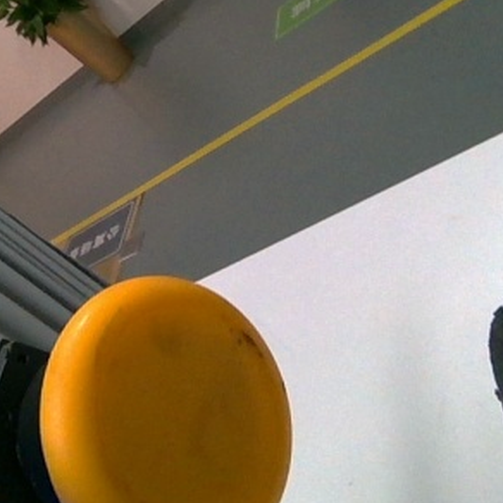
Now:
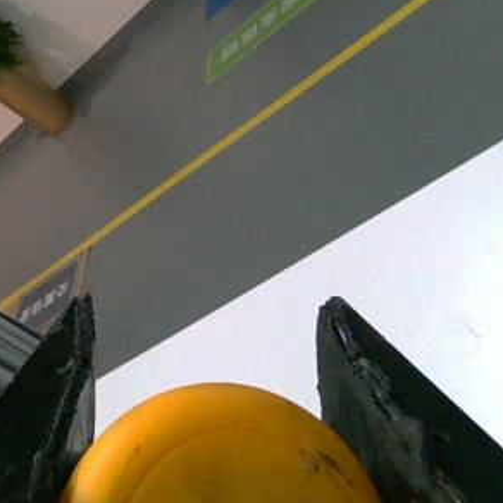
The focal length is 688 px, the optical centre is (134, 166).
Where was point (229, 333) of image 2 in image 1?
[331, 244]
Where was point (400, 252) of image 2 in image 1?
out of view
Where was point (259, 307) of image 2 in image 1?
[365, 220]
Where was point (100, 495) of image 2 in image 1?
moved
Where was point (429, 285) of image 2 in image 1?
out of view
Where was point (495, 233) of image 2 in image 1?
out of view
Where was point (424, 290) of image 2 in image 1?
out of view
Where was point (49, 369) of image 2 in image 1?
on the gripper
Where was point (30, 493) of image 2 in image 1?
on the gripper
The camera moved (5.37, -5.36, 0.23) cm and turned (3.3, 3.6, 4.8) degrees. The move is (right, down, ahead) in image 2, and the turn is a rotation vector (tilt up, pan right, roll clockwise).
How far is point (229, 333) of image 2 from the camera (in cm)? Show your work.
Same point in image 1: (331, 244)
Lens distortion: small
Without the rotation = (331, 244) rotated by (-3.3, -3.6, -4.8) degrees = (294, 268)
Parallax in x = 294 - 229 = 65 px
Pixels from centre = 294 - 134 = 160 px
Depth = (focal length * move right - pixels from centre * move ahead) / parallax = (688 * 5.37 - 160 * 0.23) / 65 = (3694.56 - 36.8) / 65 = 3657.76 / 65 = 56.3 cm
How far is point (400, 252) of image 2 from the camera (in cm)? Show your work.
Same point in image 1: out of view, so can't triangulate
Depth ≈ 47.4 cm
